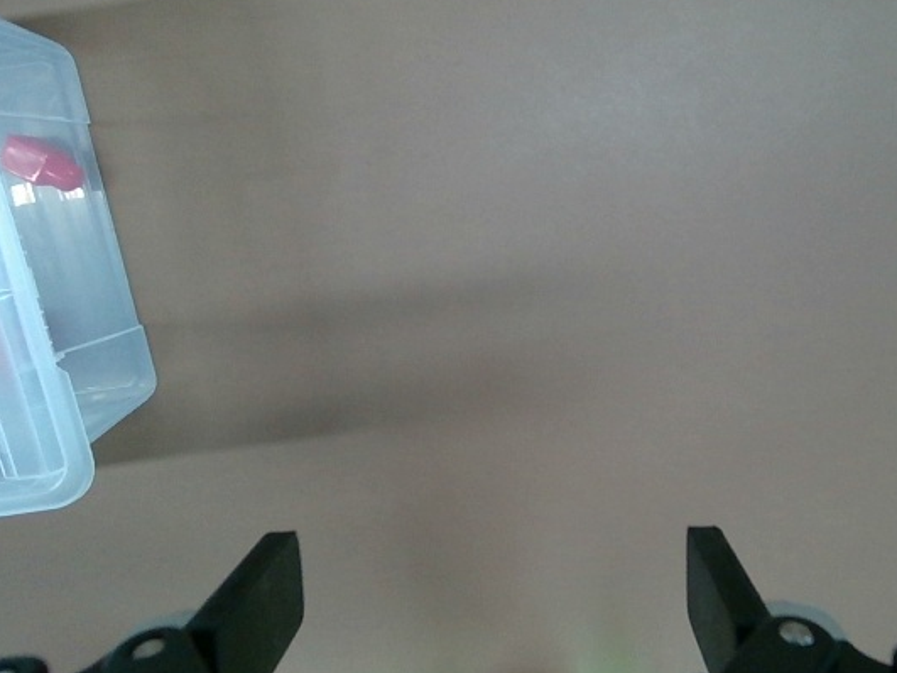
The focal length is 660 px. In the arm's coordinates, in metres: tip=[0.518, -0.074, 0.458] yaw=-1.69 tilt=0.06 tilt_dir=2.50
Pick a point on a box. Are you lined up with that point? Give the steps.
Box: at (66, 384)
Spot straight below the gripper: (537, 282)
Offset right in the picture ≈ -0.336 m
Offset up in the picture ≈ -0.048 m
Picture right, in the arm's axes = (cos(yaw), sin(yaw)) = (cos(-1.69), sin(-1.69)) = (-0.119, -0.993)
Picture up, in the arm's axes = (-sin(yaw), cos(yaw)) = (0.993, -0.119)
Move = offset right × picture right + offset up × picture up = -0.336 × (-0.119, -0.993) + (-0.048) × (0.993, -0.119) = (-0.008, 0.339) m
Goal = tip + move = (0.518, -0.074) + (-0.008, 0.339) = (0.510, 0.265) m
Length of the move = √((-0.008)² + 0.339²) = 0.339 m
Lined up (within 0.02 m)? 0.339 ≥ 0.02, so no
